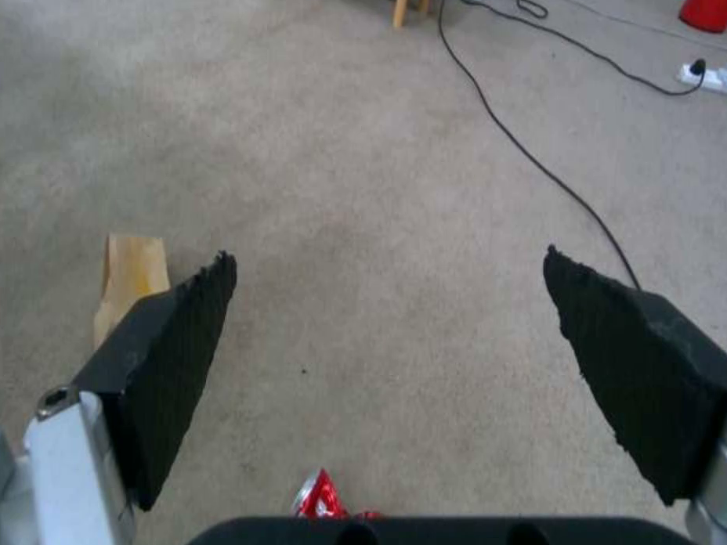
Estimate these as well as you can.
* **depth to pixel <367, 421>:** 52 cm
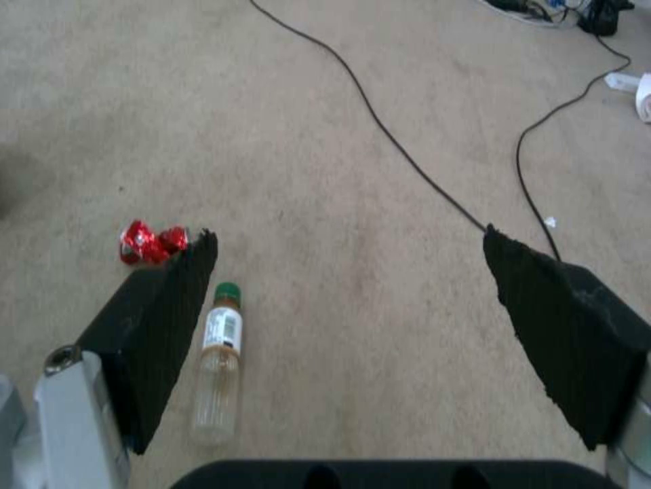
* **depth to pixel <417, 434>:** 46 cm
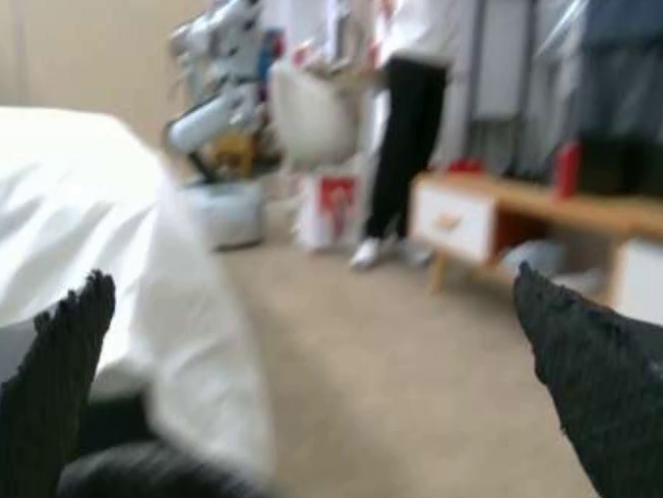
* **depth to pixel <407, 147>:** 242 cm
